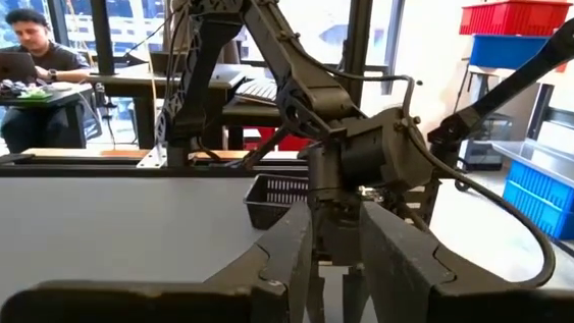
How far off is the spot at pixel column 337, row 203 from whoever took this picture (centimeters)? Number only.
32.0
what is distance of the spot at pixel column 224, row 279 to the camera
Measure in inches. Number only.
2.3
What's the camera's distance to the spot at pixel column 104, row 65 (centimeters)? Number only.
107.1
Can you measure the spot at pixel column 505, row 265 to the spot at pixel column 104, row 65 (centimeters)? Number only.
209.7
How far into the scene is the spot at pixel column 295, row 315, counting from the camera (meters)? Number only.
0.069
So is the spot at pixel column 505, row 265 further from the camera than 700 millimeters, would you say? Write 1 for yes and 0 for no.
1
